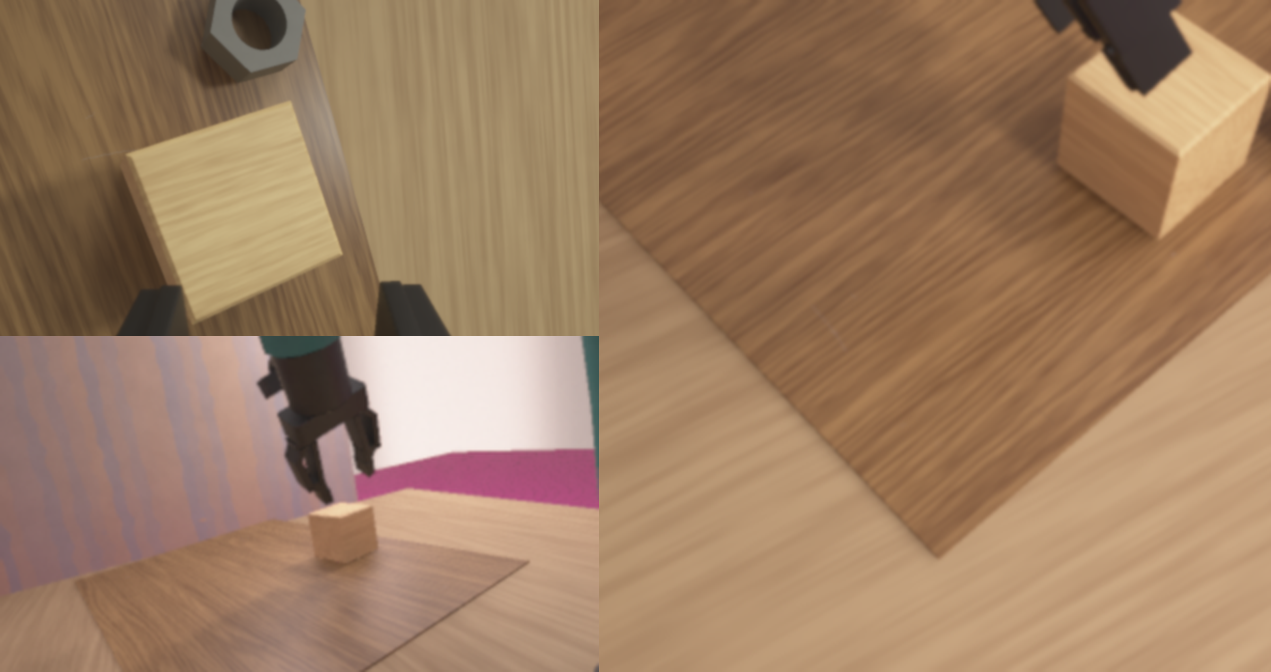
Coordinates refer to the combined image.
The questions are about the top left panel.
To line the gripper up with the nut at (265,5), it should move zero inches left and three inches up.
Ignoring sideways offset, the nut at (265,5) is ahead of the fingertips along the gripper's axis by five inches.
